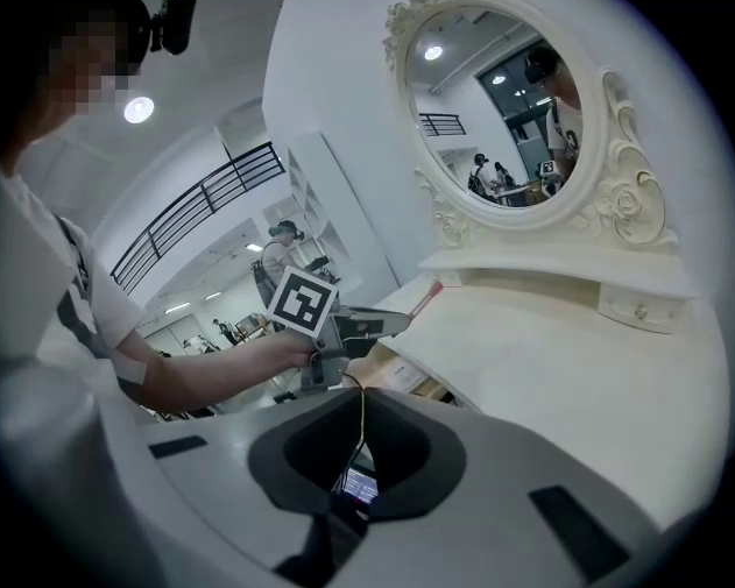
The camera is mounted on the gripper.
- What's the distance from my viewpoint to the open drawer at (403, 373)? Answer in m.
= 0.525
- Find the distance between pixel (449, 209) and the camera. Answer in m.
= 0.540
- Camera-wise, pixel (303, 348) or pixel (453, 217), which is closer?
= pixel (303, 348)
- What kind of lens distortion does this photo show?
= Strong fisheye distortion with dark corners
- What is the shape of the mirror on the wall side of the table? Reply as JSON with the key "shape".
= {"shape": "oval"}
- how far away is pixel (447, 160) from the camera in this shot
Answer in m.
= 0.471
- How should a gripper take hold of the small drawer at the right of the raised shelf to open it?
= Grasp its round knob and pull gently straight outward.
